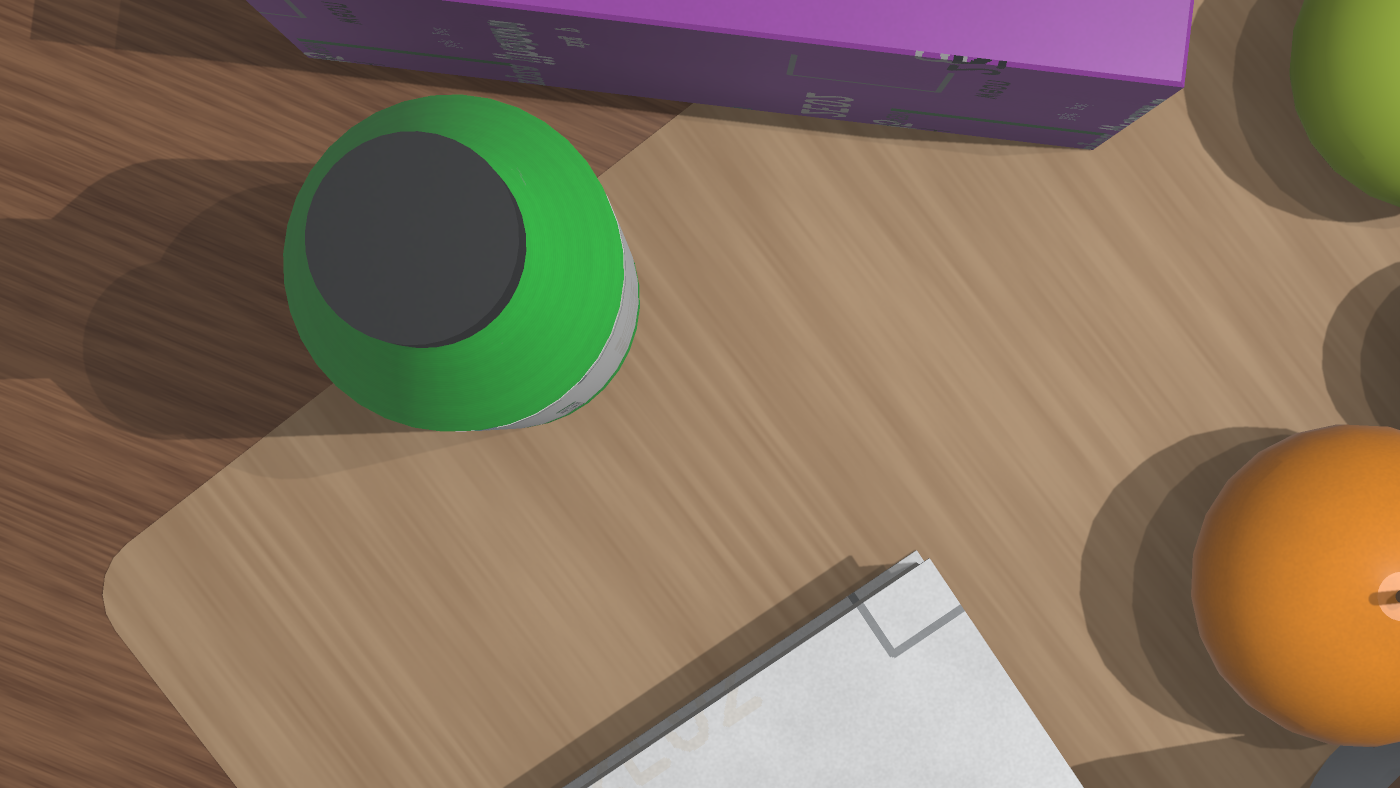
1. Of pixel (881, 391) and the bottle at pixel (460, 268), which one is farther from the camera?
pixel (881, 391)
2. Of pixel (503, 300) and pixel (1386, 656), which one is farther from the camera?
pixel (1386, 656)
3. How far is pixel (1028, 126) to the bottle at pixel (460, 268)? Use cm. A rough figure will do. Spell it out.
seventeen centimetres
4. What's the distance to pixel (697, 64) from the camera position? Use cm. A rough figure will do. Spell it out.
forty-two centimetres
